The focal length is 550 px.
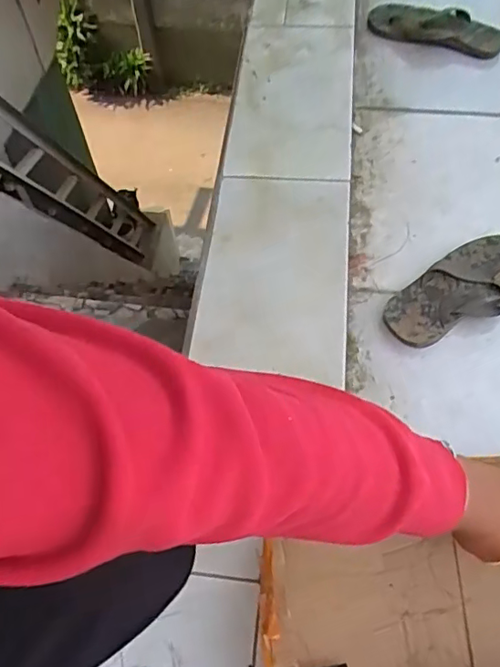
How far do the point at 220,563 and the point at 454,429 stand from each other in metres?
0.330

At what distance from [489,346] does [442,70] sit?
1.810 ft

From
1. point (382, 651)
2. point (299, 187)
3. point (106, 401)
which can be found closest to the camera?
point (106, 401)

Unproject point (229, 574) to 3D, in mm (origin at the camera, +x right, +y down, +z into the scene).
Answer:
(-23, 266, 622)

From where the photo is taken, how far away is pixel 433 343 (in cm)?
73.5

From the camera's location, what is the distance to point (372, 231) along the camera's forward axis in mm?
844

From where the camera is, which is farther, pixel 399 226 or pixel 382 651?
pixel 399 226

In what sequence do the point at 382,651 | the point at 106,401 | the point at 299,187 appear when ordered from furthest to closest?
the point at 299,187
the point at 382,651
the point at 106,401

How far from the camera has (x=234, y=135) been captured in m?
0.865

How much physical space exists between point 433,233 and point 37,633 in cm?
72.0

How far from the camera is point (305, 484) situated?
0.974 feet

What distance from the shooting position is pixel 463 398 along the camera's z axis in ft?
2.344

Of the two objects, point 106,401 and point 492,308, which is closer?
point 106,401

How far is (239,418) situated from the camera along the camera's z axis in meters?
0.273

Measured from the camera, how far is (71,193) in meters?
2.299

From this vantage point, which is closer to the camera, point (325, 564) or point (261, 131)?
point (325, 564)

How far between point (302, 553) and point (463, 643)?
0.182m

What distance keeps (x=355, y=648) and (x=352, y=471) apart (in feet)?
1.219

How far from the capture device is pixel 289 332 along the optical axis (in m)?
0.714

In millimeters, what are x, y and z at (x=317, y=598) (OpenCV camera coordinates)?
(73, 284, 603)

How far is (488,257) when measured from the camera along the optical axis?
2.604 ft

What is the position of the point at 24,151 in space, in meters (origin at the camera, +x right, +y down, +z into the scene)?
(-0.847, -0.682, 2.060)

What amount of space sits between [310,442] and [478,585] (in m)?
0.420
